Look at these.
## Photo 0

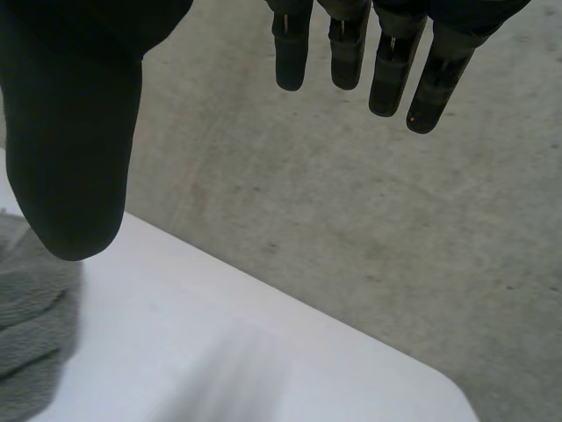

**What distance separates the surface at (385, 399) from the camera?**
Its depth is about 533 mm.

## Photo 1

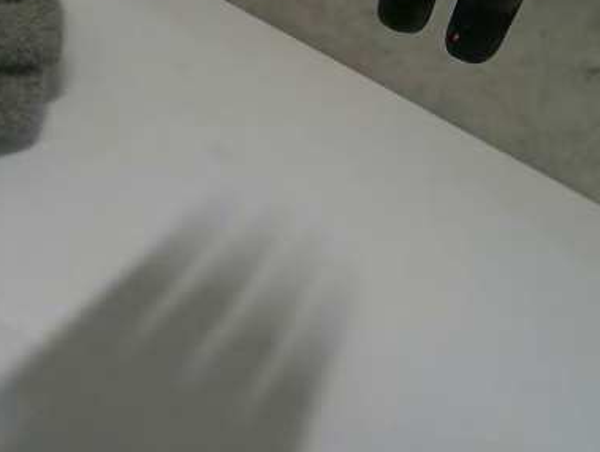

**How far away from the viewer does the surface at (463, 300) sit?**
The camera is 437 mm from the surface at (463, 300).

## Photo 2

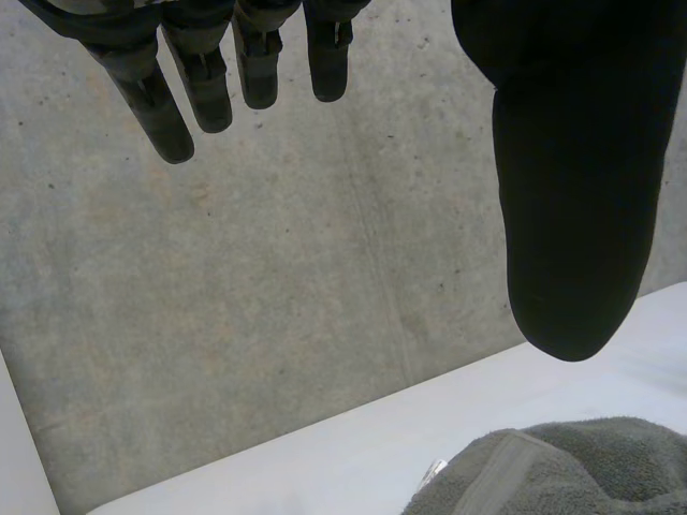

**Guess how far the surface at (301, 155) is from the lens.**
The depth is 682 mm.

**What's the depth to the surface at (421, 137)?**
731 mm.

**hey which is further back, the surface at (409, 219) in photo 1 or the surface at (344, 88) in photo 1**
That would be the surface at (344, 88) in photo 1.

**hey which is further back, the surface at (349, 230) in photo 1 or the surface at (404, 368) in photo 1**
The surface at (349, 230) in photo 1.

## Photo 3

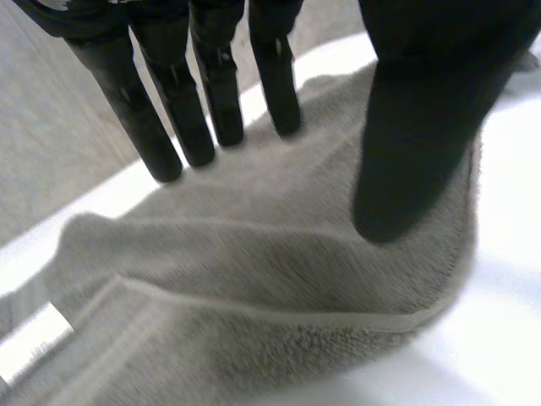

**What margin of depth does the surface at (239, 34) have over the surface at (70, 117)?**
The surface at (239, 34) is 180 mm farther back.

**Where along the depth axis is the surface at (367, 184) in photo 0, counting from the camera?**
Depth: 658 mm.

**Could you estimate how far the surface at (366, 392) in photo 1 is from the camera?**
It's about 341 mm away.

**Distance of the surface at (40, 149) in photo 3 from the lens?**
I'd say 640 mm.

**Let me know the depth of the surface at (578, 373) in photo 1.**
Roughly 434 mm from the viewpoint.

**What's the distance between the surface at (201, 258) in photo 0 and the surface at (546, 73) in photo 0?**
699 mm

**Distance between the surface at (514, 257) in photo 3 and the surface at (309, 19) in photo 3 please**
It's about 921 mm.

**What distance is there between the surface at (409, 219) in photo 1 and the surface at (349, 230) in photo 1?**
Straight line: 66 mm.

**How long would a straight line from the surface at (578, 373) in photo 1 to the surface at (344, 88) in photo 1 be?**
My estimate is 329 mm.

